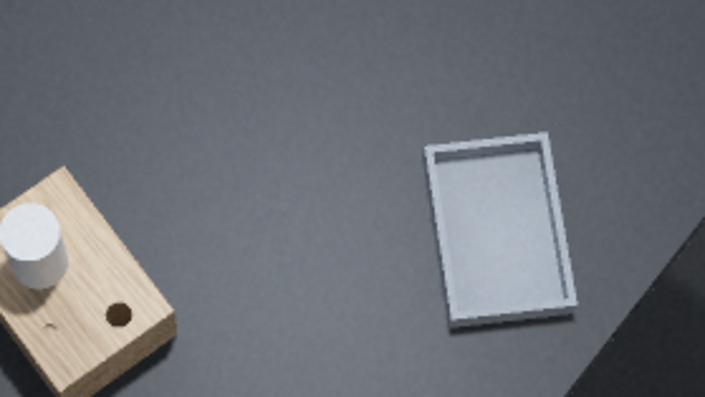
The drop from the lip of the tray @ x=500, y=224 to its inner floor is 13 mm.
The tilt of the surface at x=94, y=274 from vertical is 90 deg.
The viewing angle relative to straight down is 20 deg.
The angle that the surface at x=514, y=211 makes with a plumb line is 90 deg.
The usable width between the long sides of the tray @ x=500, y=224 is 61 mm.
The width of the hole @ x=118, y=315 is 14 mm.
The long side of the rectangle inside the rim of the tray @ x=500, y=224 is 94 mm.
